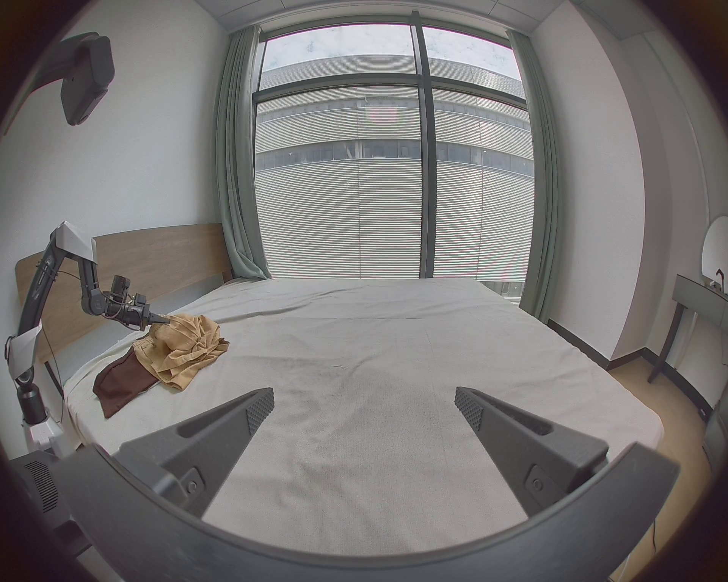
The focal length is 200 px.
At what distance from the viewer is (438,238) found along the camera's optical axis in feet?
4.573

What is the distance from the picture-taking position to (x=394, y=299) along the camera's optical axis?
100.5 cm

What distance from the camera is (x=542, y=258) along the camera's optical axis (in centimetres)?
120.8

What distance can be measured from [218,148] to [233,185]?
35.9 cm

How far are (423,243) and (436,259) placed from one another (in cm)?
16.2

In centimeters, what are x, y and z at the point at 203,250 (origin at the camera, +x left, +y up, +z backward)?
(115.7, 29.1, -115.6)

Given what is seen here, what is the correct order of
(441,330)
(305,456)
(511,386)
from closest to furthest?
(305,456) < (511,386) < (441,330)

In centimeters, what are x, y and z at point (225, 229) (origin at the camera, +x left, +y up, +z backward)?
(106.9, 47.8, -128.3)

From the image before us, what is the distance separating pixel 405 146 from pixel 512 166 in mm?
886

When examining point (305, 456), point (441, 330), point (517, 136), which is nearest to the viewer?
point (305, 456)

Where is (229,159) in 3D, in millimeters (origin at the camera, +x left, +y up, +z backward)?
(1015, 996, -1136)

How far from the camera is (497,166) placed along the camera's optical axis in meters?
1.191

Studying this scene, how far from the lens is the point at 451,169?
48.89 inches

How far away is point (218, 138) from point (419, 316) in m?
1.915

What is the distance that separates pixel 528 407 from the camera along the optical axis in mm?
318

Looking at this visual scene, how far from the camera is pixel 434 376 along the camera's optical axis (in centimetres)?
46.2

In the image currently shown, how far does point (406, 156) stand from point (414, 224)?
54.0cm

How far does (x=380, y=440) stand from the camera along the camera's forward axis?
30.6 cm

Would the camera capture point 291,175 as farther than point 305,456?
Yes

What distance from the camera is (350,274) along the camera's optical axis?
1556 millimetres

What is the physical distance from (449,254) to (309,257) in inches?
42.75

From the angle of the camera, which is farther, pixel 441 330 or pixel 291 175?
pixel 291 175

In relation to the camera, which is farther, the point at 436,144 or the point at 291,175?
the point at 291,175
